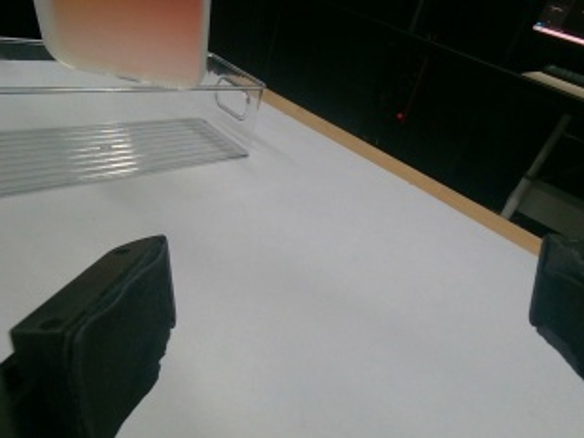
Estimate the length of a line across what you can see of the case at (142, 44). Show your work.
Physical size ≈ 8.0 cm
Opposite edges: (44, 44), (206, 44)
Size in the image = 206 − 44 = 162 px
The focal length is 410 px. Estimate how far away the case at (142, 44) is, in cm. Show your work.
Distance = focal length × physical size / size in the image = 410 × 8.0 / 162 = 20.2 cm
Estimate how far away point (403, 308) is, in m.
0.29
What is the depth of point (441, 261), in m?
0.35
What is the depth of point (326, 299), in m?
0.27
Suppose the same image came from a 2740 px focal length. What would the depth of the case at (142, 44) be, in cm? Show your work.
Distance = focal length × physical size / size in the image = 2740 × 8.0 / 162 = 135.3 cm
